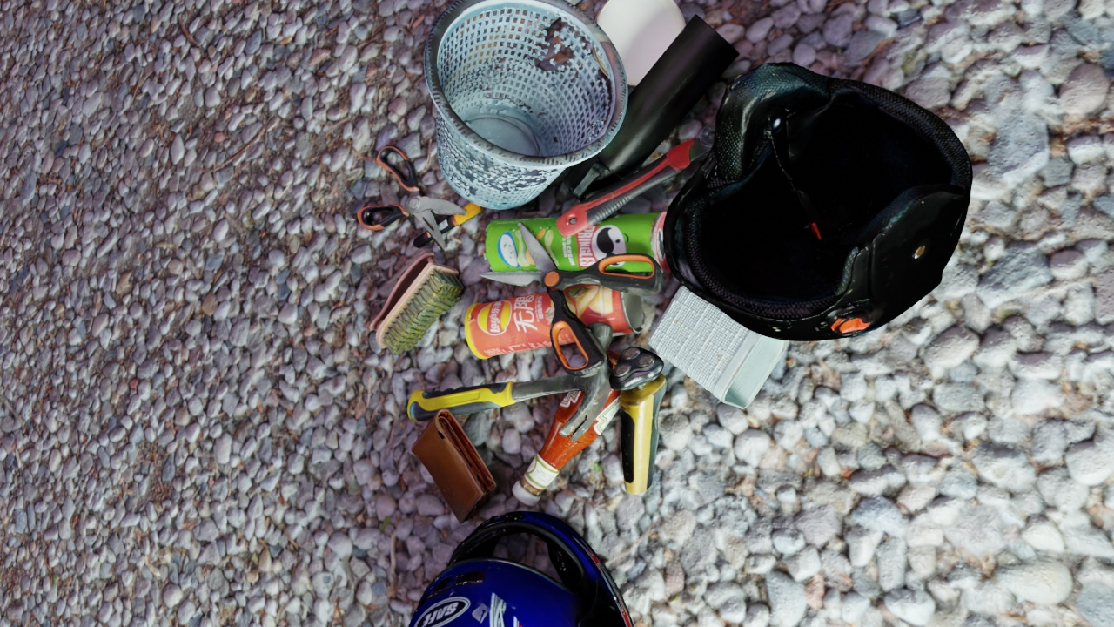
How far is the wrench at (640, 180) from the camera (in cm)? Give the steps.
Edge pixels: (558, 231), (713, 139)
True span across the line of sight ≈ 20.8 cm
Span in pixels = √((713 - 558)² + (231 - 139)²) = 180 px
Focal length ≈ 800 px
Distance from the camera = focal length × true span / span in pixels = 800 × 20.8 / 180 = 92.4 cm
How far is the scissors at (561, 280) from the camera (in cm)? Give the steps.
Edge pixels: (480, 275), (591, 367)
True span across the line of sight ≈ 16.3 cm
Span in pixels = √((591 - 480)² + (367 - 275)²) = 144 px
Distance from the camera = focal length × true span / span in pixels = 800 × 16.3 / 144 = 90.6 cm
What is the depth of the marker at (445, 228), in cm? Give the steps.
Edge pixels: (412, 243), (477, 205)
True span across the line of sight ≈ 10.3 cm
Span in pixels = √((477 - 412)² + (243 - 205)²) = 75 px
Distance from the camera = focal length × true span / span in pixels = 800 × 10.3 / 75 = 109.9 cm
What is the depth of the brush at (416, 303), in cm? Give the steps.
Edge pixels: (456, 269), (380, 347)
True span across the line of sight ≈ 14.6 cm
Span in pixels = √((456 - 380)² + (347 - 269)²) = 109 px
Distance from the camera = focal length × true span / span in pixels = 800 × 14.6 / 109 = 107.2 cm
